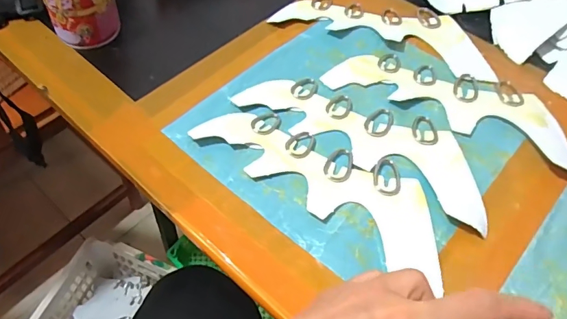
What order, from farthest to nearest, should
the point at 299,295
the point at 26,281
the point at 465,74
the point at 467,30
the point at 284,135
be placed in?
the point at 26,281 > the point at 467,30 > the point at 465,74 > the point at 284,135 > the point at 299,295

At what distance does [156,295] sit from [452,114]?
0.30 meters

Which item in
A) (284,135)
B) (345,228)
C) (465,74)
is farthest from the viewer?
(465,74)

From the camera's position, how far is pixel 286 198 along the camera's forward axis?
0.33 m

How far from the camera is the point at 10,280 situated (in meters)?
0.86

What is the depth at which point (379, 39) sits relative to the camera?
17.49 inches

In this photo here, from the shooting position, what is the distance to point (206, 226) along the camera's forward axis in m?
0.31

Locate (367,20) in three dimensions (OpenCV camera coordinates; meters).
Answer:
(0.082, -0.140, 0.462)

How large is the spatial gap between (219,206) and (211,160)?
0.143ft

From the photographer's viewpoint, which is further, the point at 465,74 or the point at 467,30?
the point at 467,30

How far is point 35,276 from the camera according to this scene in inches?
35.32

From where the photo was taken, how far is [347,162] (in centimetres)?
35.2

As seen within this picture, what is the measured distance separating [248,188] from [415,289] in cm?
13.5

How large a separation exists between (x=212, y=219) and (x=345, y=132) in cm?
13.7

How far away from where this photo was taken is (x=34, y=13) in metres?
0.42

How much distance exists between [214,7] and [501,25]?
291 millimetres

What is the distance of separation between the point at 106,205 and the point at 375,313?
90.4cm

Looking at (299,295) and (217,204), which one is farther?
(217,204)

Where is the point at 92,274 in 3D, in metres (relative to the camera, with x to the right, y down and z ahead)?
(-0.406, 0.245, 0.847)

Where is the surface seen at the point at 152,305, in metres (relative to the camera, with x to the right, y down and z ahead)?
(-0.111, 0.124, 0.345)

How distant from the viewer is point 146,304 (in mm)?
348

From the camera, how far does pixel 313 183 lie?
33.6cm

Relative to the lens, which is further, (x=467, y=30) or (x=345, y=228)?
(x=467, y=30)
